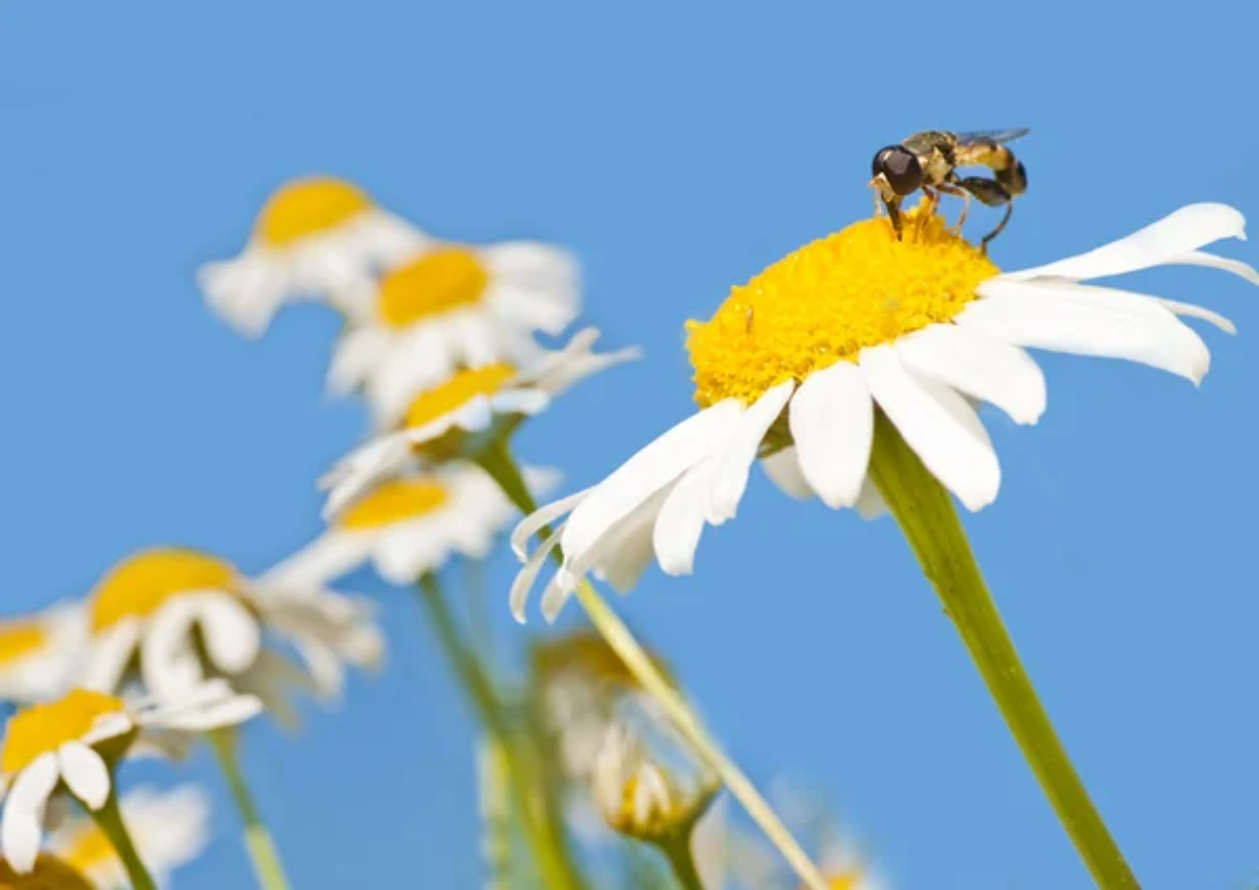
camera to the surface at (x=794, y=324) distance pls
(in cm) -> Roughly 13.3 cm from the viewpoint.
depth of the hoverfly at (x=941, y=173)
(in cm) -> Roughly 15.0 cm.
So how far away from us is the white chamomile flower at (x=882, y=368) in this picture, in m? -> Somewhere near 0.128 m.
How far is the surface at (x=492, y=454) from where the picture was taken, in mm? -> Estimated at 167 mm.
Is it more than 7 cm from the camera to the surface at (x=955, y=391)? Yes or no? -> yes
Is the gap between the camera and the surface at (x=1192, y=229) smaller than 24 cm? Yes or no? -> yes
